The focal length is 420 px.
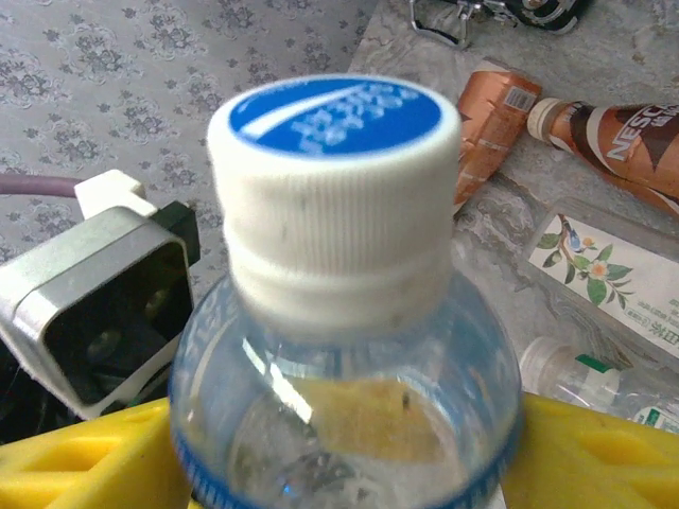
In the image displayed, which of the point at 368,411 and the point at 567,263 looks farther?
the point at 567,263

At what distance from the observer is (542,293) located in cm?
32.8

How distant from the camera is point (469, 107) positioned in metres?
0.336

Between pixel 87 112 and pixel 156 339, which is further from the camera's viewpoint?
pixel 87 112

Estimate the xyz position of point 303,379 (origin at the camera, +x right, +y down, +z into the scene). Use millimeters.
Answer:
(-6, 19, 64)

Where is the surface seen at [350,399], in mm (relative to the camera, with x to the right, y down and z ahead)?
(1, 22, 63)

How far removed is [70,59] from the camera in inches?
18.71

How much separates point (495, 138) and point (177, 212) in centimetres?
28.7

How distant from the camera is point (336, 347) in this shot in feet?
0.210

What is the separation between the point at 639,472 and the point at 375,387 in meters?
0.039

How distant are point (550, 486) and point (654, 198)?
0.791 ft

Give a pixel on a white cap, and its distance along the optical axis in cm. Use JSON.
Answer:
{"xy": [335, 191], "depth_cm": 5.3}

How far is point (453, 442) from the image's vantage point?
0.214ft

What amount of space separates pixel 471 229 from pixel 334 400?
352 mm

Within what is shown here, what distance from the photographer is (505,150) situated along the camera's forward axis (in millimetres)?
348

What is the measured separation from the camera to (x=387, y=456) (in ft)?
0.205

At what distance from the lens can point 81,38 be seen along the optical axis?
1.541ft
